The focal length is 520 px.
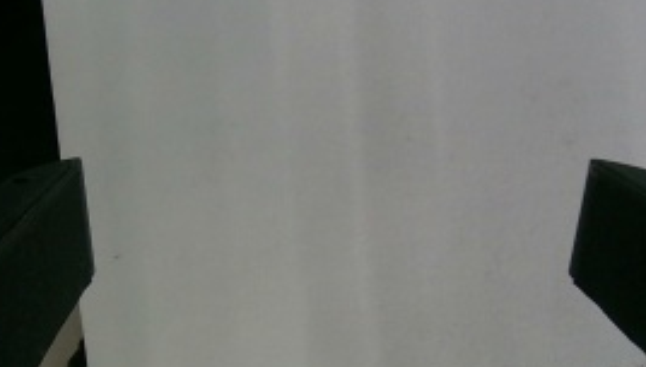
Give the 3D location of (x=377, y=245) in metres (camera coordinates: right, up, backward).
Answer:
(0.020, -0.023, -0.206)

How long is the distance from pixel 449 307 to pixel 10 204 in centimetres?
16.8

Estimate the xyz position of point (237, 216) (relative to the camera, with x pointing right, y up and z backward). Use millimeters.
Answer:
(-34, -13, -208)

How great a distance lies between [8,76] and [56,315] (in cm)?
30.2

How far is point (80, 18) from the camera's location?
205 millimetres

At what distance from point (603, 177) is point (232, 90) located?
5.68 inches

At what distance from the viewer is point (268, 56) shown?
0.203 m

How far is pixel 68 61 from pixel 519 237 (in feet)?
0.630

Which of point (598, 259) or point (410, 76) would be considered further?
point (410, 76)

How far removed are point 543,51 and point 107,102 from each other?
17.1cm

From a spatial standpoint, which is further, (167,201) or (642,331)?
(167,201)

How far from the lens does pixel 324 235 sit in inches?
8.14

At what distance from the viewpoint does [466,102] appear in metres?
0.200

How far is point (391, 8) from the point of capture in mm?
199

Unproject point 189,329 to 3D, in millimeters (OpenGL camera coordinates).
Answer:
(-55, -59, -213)

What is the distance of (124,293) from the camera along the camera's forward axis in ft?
0.698

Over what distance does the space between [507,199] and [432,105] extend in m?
0.045

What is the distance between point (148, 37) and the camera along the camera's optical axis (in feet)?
0.670

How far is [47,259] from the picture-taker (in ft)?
0.255

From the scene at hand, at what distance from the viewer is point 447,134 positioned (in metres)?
0.202
